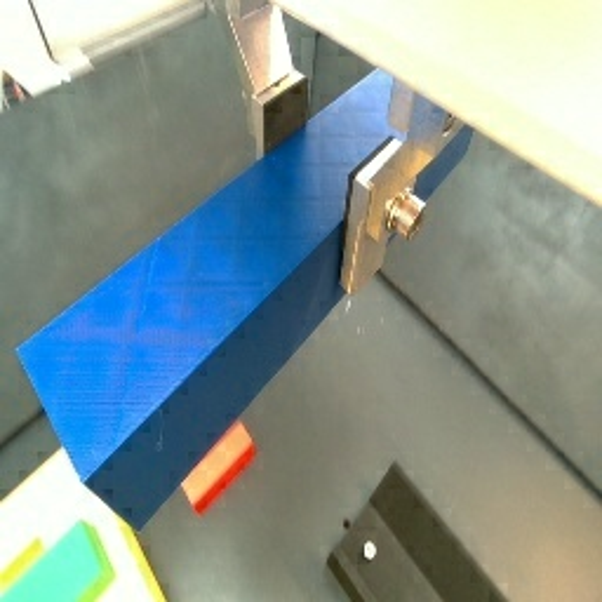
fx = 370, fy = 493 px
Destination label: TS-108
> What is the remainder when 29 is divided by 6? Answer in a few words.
The remainder is 5.
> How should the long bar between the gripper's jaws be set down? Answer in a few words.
Lower it gently, then release.
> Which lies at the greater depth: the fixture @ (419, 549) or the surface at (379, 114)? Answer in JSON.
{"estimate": "fixture @ (419, 549)"}
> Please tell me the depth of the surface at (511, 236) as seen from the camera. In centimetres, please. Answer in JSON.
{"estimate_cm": 38.9}
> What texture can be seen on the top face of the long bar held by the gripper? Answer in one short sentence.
It has fine lines running across its surface.
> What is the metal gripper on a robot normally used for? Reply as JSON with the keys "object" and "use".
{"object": "gripper", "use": "grasping and holding objects"}
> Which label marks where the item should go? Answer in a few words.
TS-108
